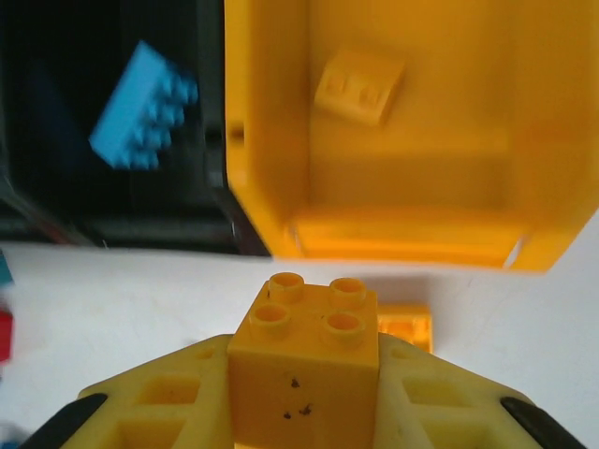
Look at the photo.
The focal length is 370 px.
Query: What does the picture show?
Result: A yellow gripper grasps a yellow-orange toy brick above a white surface, with a black bin holding a blue brick and a yellow bin holding a yellow brick behind it.
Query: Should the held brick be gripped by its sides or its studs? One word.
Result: Sides
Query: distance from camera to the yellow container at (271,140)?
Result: 15.0 cm.
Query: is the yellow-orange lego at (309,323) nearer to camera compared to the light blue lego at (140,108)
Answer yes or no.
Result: Yes.
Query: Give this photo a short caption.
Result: A gripper holds a toy brick near two bins.
